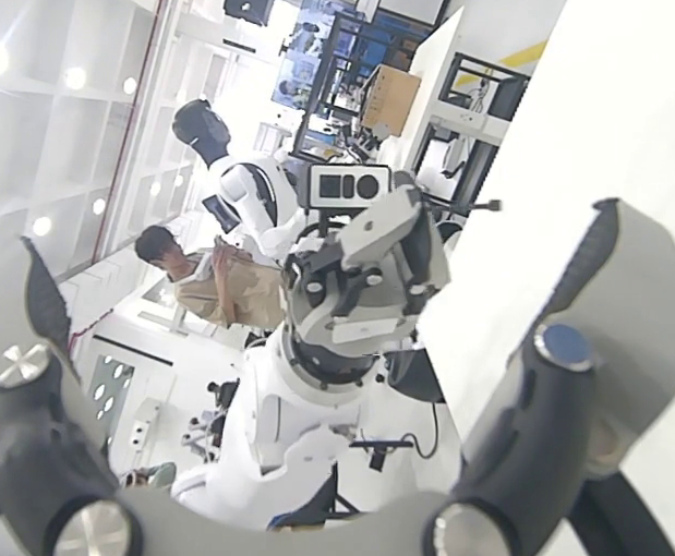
how far is the point at column 451, row 125 from the point at column 419, row 440 in real life
I need it in feet.
5.8
how much deeper in the frame is the point at column 95, row 132 than the point at column 419, row 440
I need it in feet.
5.2
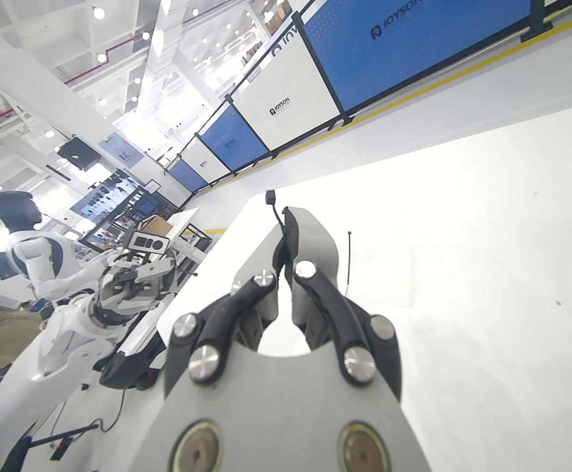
how far is the point at column 171, row 59 from the point at column 207, row 219 in real life
I need it in feet.
13.7
how much deeper in the frame is the point at column 207, row 219 than the point at column 287, row 302
I need it in feet.
9.5
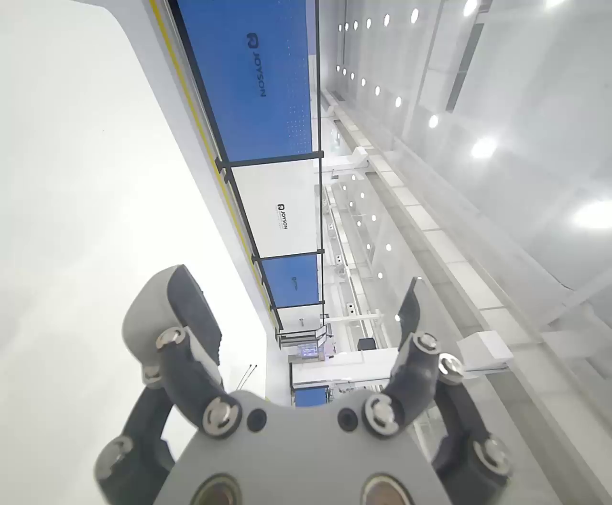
how far is the point at column 66, row 174 from the point at column 532, row 206 in real life
I need it in feet.
14.2
